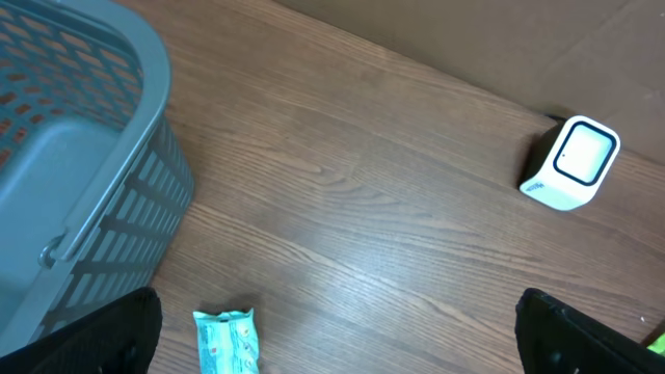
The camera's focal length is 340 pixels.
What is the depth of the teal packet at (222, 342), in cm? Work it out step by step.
Real span ≈ 7.1 cm
Edge pixels: (198, 343), (257, 341)
Span in pixels = √((257 - 198)² + (343 - 341)²) = 59 px
Distance from the camera = focal length × real span / span in pixels = 340 × 7.1 / 59 = 40.9 cm
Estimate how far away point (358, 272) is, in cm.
48.5
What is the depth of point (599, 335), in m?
0.065
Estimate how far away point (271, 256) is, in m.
0.475
